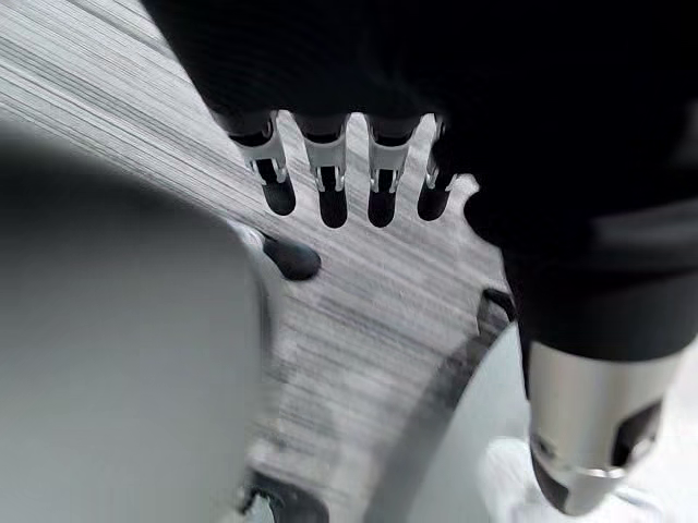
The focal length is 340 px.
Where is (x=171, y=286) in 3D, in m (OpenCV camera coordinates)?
(-0.066, 0.002, 0.123)

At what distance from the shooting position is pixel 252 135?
11.3 cm

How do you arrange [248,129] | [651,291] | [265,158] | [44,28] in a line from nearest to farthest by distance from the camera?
[651,291] < [248,129] < [265,158] < [44,28]

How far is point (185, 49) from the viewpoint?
64mm

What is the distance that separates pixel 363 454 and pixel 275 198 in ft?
1.701

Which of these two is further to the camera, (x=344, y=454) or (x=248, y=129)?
(x=344, y=454)

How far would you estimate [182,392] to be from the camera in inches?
5.07

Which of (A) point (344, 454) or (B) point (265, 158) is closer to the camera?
(B) point (265, 158)

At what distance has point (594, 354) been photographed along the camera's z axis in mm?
65

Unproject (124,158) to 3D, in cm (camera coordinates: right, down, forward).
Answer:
(-33.6, -17.8, 49.8)

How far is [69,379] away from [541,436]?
0.423 ft

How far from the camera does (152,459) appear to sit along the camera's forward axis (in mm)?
124

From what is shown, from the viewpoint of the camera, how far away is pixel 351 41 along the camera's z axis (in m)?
0.056

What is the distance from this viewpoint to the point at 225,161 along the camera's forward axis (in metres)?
0.529

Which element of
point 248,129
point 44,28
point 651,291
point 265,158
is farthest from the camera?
point 44,28

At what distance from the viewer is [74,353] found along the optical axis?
0.099 metres

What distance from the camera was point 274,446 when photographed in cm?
53.4

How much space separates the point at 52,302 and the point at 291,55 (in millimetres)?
92

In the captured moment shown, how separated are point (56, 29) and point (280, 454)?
2.327 feet

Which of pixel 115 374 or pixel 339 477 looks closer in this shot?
pixel 115 374

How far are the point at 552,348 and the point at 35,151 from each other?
143mm

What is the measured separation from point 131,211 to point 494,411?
397 millimetres

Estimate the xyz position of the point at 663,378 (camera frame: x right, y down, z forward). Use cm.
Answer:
(5.8, 1.9, 6.5)
